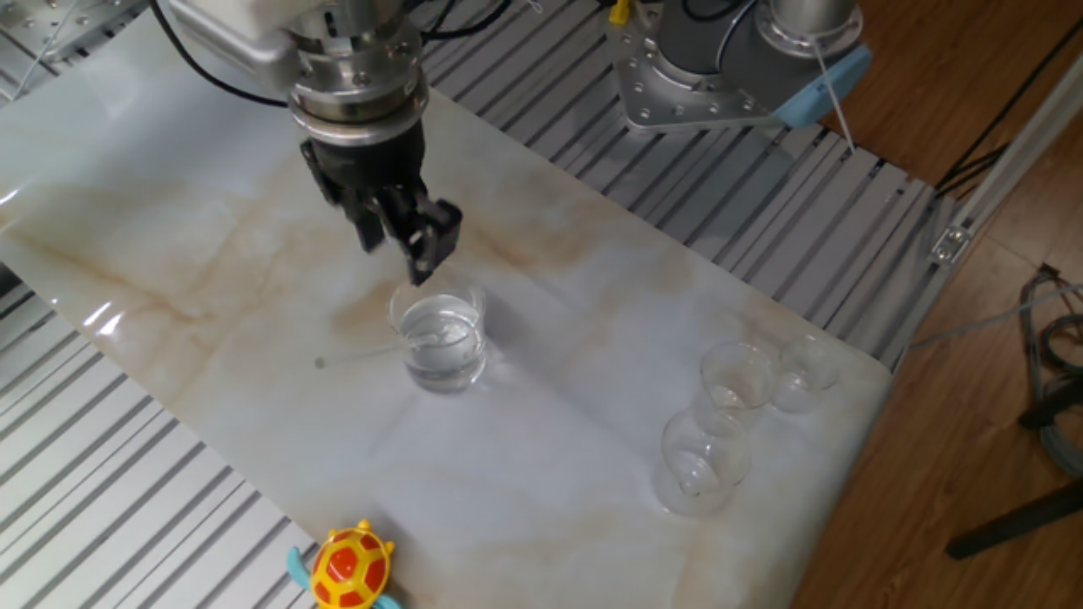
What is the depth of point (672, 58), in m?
0.99
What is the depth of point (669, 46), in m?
0.99
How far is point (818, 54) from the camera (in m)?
0.83
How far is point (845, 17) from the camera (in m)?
0.79
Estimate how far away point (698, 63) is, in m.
0.98
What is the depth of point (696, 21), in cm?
92.6
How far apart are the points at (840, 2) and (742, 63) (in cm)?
14.8
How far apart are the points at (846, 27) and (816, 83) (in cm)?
6.4
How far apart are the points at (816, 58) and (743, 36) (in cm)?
9.9
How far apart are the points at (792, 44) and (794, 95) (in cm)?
6.1
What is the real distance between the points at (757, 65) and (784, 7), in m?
0.09
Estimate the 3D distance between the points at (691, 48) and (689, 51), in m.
0.008
